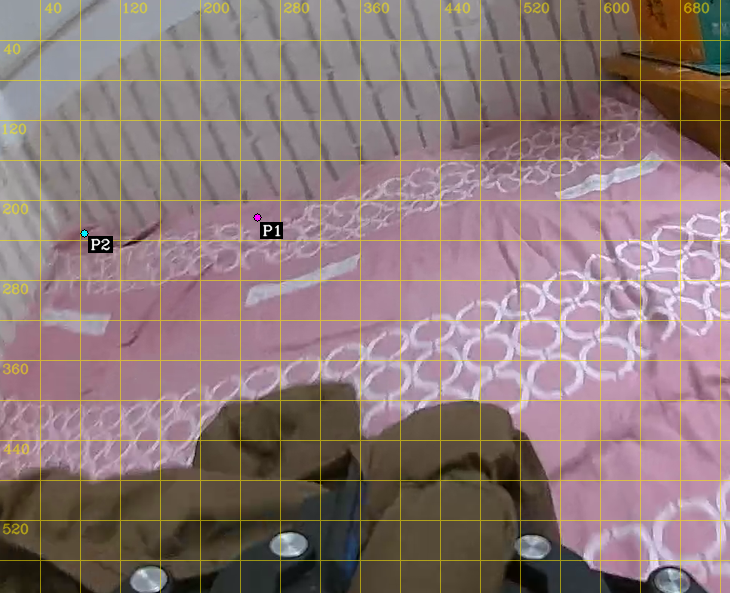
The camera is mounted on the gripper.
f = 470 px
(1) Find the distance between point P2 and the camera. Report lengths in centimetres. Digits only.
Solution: 118.8
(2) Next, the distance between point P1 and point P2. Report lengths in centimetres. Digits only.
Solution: 58.1
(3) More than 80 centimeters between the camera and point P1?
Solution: Yes
